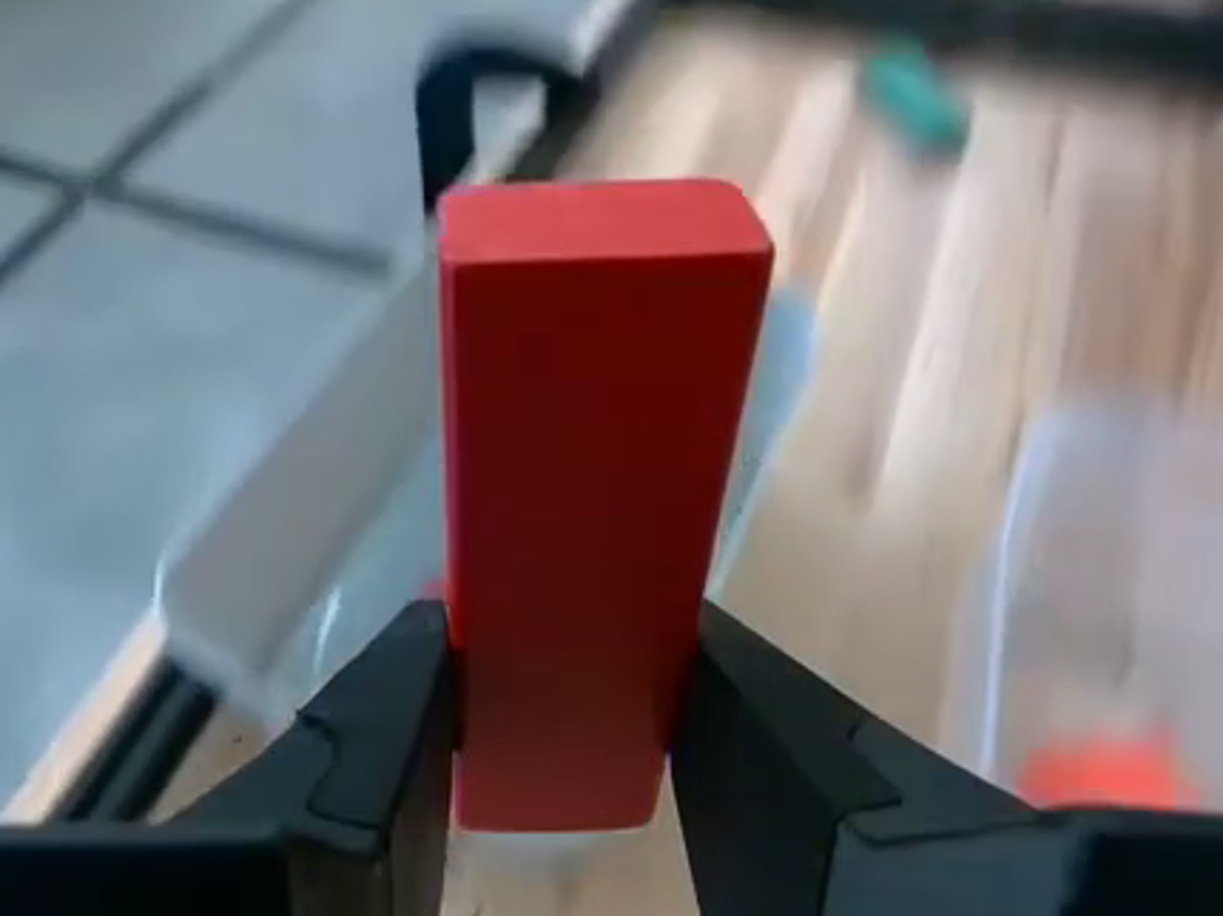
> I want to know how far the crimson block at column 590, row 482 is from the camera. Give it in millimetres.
Roughly 79 millimetres
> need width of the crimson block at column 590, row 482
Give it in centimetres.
Roughly 2.4 centimetres
